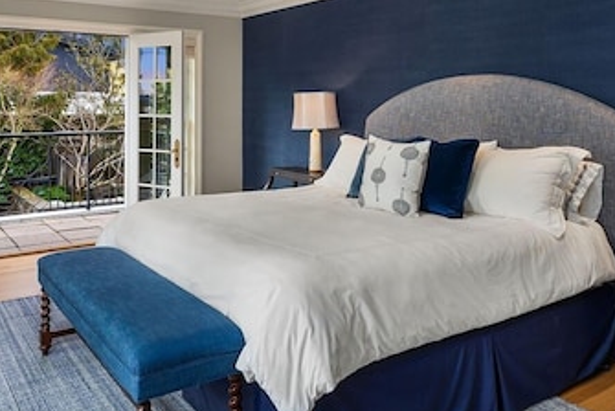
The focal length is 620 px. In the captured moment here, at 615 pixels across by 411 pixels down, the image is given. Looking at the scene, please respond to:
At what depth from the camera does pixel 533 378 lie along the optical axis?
3.02 meters

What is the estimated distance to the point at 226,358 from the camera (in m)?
2.25

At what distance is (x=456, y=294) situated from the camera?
2639mm

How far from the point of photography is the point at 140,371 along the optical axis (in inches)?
81.7

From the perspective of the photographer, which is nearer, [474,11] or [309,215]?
[309,215]

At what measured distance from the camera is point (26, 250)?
5991 mm

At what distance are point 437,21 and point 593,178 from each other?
5.50 ft

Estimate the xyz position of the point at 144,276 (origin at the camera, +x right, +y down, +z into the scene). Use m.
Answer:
(-0.76, 0.32, 2.85)

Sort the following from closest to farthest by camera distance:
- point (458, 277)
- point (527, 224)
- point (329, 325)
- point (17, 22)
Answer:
point (329, 325) < point (458, 277) < point (527, 224) < point (17, 22)

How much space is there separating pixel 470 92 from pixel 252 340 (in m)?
2.63

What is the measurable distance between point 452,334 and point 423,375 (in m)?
0.21

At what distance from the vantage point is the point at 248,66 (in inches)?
260

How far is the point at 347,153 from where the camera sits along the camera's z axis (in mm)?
4469

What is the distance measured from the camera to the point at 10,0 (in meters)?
5.30

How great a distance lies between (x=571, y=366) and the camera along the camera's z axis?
3225 mm

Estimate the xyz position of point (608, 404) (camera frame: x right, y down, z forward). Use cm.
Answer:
(143, 95, 305)

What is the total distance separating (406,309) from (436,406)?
0.47 meters

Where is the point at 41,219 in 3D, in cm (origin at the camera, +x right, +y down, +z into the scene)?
(-336, 17, 768)

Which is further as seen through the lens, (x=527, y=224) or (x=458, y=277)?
(x=527, y=224)

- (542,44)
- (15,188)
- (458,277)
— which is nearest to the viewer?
(458,277)

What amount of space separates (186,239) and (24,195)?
6.17 meters

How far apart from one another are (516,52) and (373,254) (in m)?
2.12

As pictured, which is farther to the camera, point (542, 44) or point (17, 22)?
point (17, 22)
